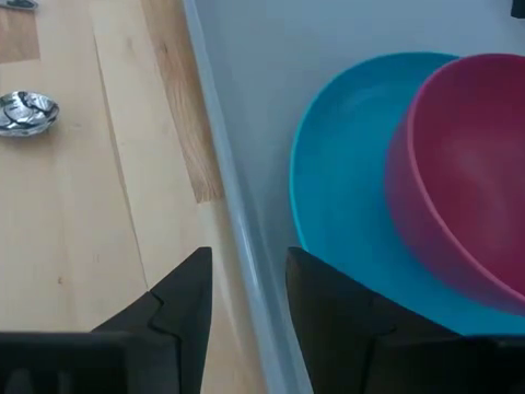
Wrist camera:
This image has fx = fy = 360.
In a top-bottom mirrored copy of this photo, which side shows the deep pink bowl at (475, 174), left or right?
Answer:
right
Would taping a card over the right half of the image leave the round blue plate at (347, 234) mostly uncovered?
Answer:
no
